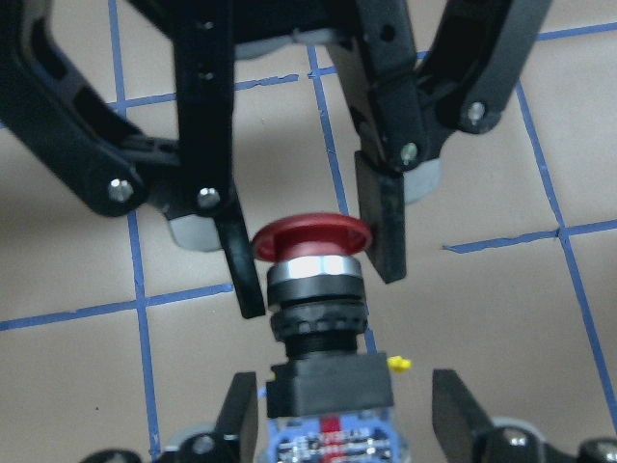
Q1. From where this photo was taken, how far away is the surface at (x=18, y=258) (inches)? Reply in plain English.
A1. In this image, the depth of the surface at (x=18, y=258) is roughly 19.8 in.

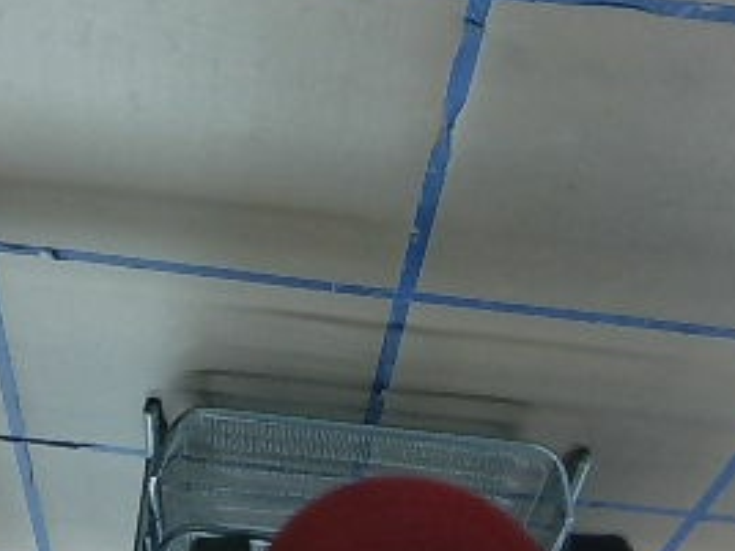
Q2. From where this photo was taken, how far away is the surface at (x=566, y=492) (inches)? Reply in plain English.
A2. In this image, the depth of the surface at (x=566, y=492) is roughly 33.4 in.

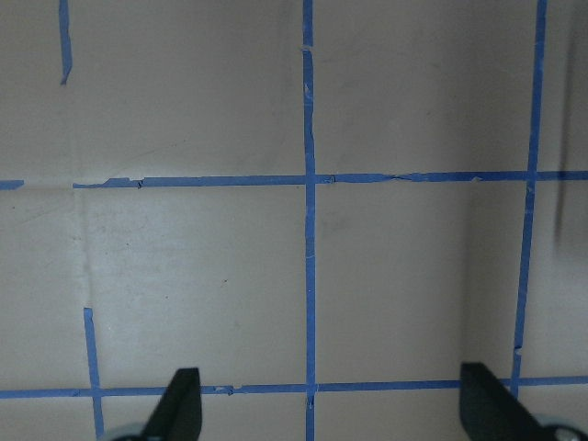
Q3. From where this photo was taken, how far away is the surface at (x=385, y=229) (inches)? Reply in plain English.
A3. In this image, the depth of the surface at (x=385, y=229) is roughly 18.2 in.

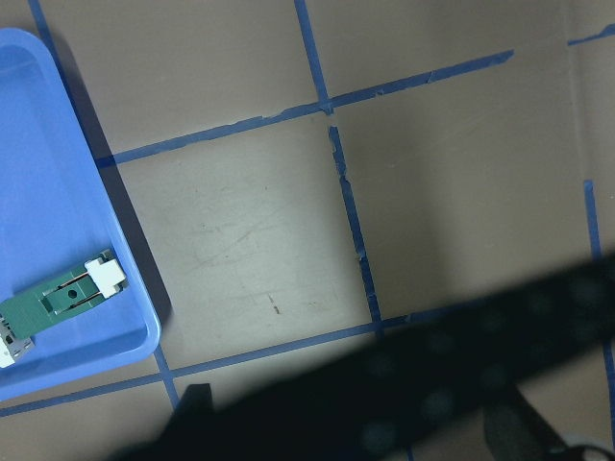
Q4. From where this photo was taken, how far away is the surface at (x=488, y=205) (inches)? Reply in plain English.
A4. In this image, the depth of the surface at (x=488, y=205) is roughly 18.0 in.

